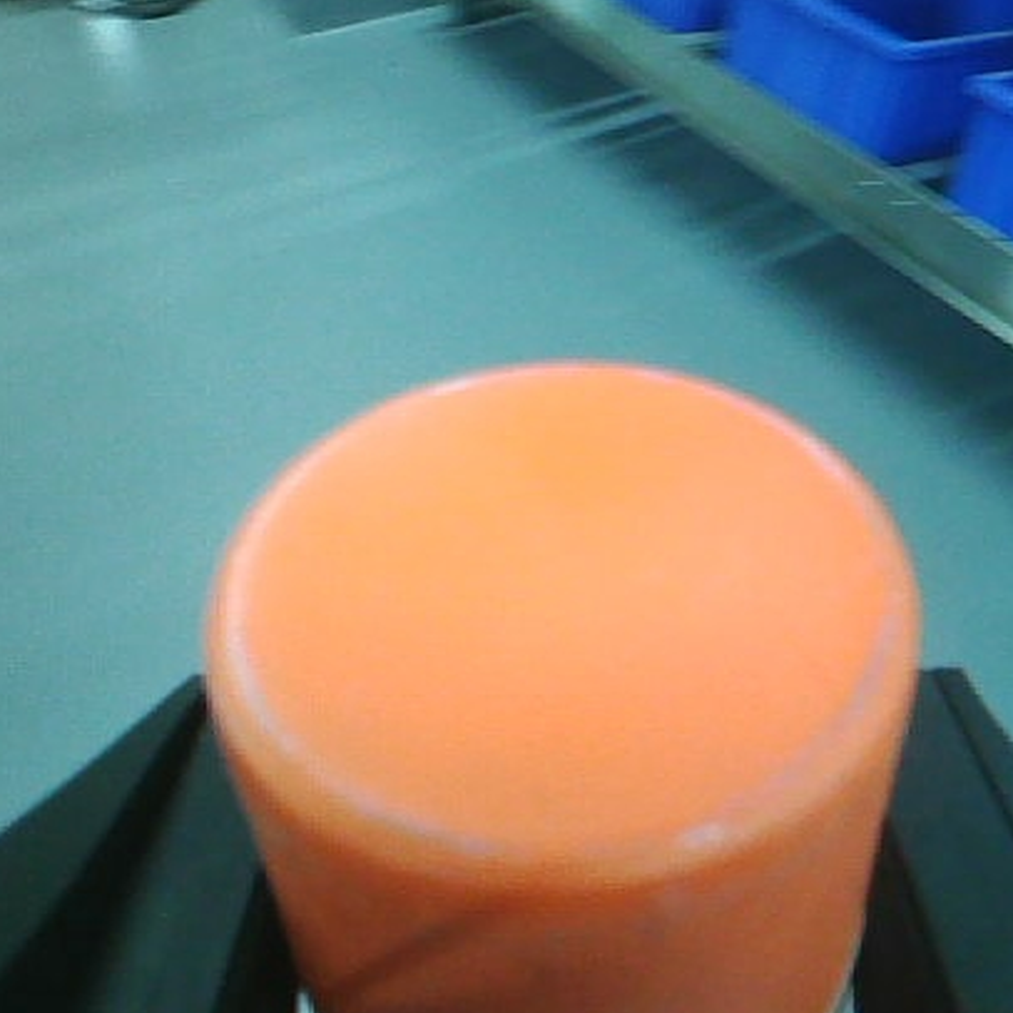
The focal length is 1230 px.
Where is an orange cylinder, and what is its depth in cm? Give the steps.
Pixel: (566, 628)
Edges: (212, 708), (907, 708)
Apparent size = 907 - 212 = 695 px
Real size ≈ 4.8 cm
Depth = focal length * real size / apparent size = 1230 * 4.8 / 695 = 8.5 cm
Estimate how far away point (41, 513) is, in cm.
159.5
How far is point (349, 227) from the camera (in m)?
2.08
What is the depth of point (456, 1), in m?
2.69
